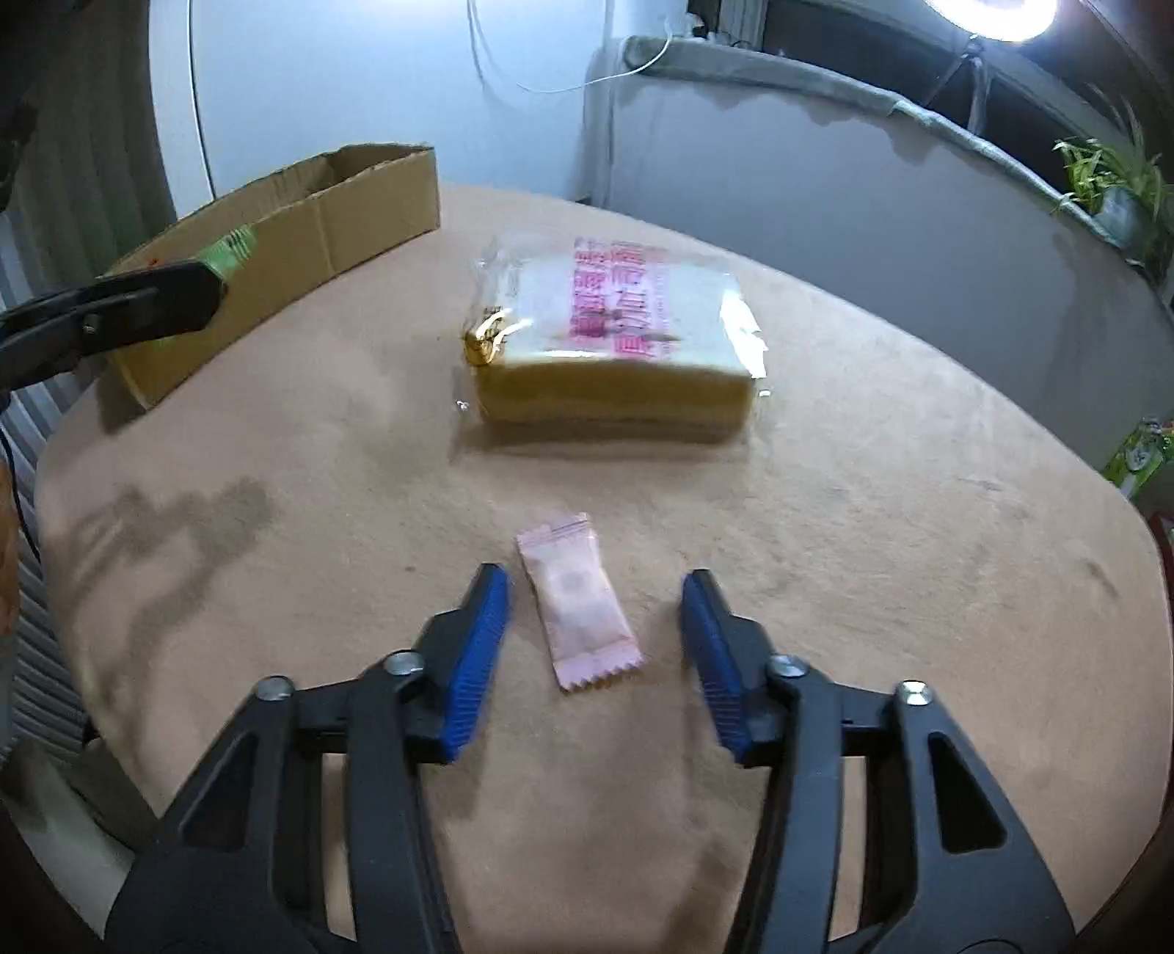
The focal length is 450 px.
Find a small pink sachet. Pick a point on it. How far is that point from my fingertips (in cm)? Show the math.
Where the fingertips would meet: pixel (592, 589), depth ≈ 12.9 cm
Small pink sachet: pixel (588, 634), depth ≈ 11.5 cm
Ahead = object depth - fingertip depth = 11.5 - 12.9 = -1.4 cm
Right of the fingertips ≈ -0.1 cm
Down from the fingertips ≈ 0.9 cm
Distance = √(ahead² + right² + down²) = √((-1.4)² + (-0.1)² + 0.9²) = 1.7 cm
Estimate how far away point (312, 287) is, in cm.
23.0
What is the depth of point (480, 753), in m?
0.094
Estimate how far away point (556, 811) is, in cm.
8.5
